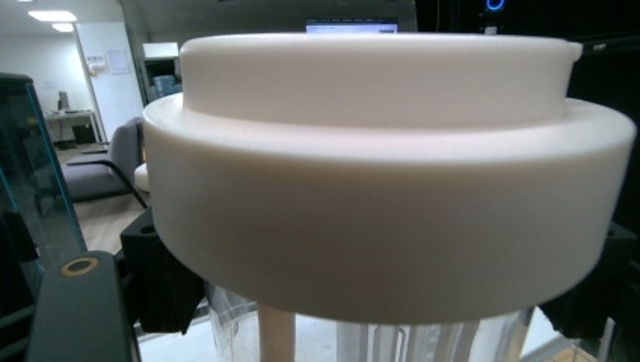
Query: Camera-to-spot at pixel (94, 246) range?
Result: About 2.24 m from the camera.
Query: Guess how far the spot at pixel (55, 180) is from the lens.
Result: The depth is 1.48 m.
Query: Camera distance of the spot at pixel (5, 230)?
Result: 1.04 m or so.
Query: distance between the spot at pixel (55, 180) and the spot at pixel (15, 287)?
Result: Just about 0.57 m.
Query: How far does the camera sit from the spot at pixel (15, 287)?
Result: The camera is 1.07 m from the spot at pixel (15, 287).
